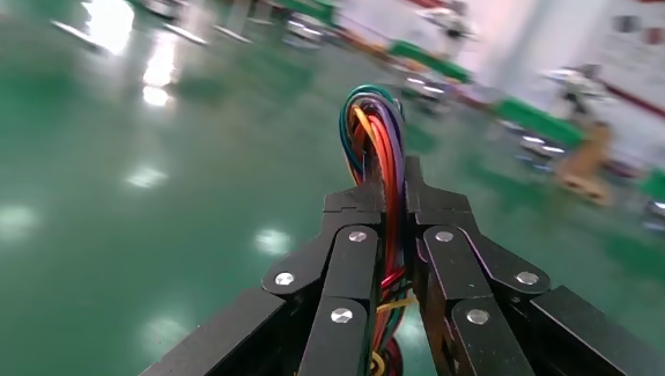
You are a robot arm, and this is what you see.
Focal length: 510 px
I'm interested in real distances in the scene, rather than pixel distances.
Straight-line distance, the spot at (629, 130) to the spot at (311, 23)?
Approximately 322 centimetres.
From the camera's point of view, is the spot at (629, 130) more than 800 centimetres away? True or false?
False
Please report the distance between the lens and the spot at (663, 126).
It's roughly 444 centimetres from the lens.
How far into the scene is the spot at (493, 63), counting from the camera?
Roughly 477 centimetres from the viewpoint.
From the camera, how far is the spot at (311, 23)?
Maybe 501 centimetres.
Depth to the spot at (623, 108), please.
Approximately 450 centimetres.
